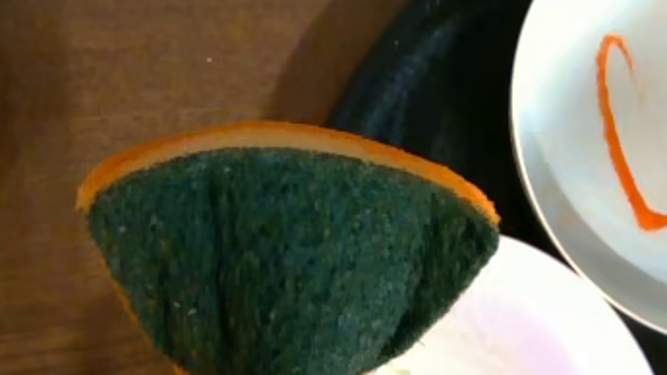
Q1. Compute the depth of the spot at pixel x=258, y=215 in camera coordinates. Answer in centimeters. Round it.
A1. approximately 8 cm

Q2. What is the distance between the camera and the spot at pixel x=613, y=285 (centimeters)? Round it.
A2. approximately 25 cm

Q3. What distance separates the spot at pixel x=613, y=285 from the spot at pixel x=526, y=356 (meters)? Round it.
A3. approximately 0.04 m

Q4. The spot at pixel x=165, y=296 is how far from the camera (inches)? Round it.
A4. approximately 3 in

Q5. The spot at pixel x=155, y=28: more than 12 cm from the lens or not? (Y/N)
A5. Y

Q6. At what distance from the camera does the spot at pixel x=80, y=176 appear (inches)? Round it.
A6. approximately 10 in

